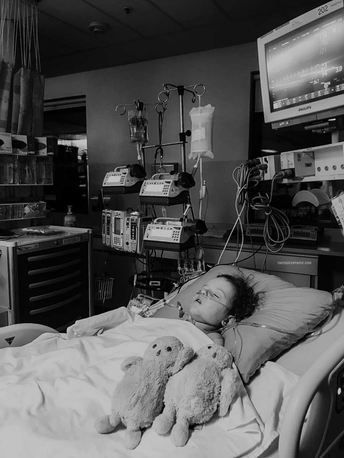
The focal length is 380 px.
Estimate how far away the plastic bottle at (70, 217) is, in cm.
322.1
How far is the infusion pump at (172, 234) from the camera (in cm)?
221.7
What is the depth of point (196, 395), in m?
1.156
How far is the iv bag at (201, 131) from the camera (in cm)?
215.8
